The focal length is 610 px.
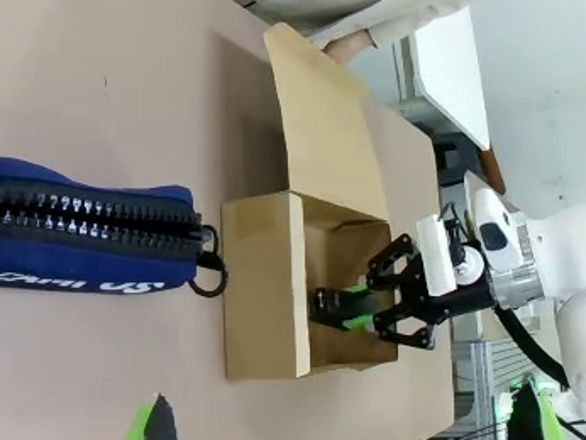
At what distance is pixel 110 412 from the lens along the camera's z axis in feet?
1.547

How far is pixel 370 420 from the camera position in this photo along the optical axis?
33.57 inches

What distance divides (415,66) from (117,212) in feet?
3.315

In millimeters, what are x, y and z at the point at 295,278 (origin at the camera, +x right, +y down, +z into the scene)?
(2, 56, 581)

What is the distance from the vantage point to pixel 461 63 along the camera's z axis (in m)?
1.589

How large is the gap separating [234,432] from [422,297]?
0.795ft

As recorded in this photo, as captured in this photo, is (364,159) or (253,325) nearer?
(253,325)

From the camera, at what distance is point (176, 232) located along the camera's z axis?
0.433 meters

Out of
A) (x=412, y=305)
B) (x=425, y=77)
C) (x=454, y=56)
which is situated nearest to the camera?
(x=412, y=305)

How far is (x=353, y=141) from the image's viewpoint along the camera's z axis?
29.75 inches

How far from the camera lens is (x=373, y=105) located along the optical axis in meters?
1.018

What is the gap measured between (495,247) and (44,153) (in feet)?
1.398

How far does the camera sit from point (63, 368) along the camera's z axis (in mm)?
440

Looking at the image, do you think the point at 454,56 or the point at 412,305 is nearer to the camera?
the point at 412,305

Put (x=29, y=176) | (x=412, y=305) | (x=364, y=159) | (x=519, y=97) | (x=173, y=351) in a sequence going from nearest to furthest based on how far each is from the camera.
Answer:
(x=29, y=176)
(x=173, y=351)
(x=412, y=305)
(x=364, y=159)
(x=519, y=97)

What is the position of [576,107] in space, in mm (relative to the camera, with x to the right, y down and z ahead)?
(1599, -640, 3173)

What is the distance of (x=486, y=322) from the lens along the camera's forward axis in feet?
6.388

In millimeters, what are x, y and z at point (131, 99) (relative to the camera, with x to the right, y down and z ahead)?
(-150, -112, 547)

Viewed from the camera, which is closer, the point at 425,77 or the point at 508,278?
the point at 508,278

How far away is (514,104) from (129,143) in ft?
10.669

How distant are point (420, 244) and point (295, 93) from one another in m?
0.210

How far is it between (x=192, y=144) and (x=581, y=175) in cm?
305.9

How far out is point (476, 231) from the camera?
0.600 meters
